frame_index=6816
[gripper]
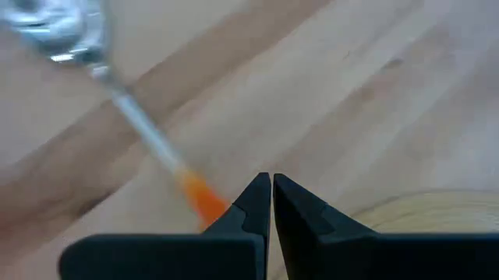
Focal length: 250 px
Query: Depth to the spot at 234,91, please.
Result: 155 mm.
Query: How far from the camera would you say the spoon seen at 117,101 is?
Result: 142 mm.
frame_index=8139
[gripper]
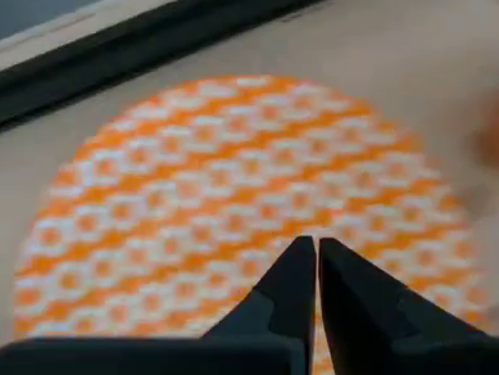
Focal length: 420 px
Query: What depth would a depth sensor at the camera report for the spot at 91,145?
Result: 195 mm.
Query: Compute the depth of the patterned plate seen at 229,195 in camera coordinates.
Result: 204 mm.
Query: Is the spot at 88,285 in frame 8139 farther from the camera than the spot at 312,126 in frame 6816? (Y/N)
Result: Y.
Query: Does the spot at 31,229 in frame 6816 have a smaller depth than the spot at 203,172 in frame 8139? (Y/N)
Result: Y.
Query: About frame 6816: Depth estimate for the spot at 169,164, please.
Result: 145 mm.
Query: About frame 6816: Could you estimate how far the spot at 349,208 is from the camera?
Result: 163 mm.
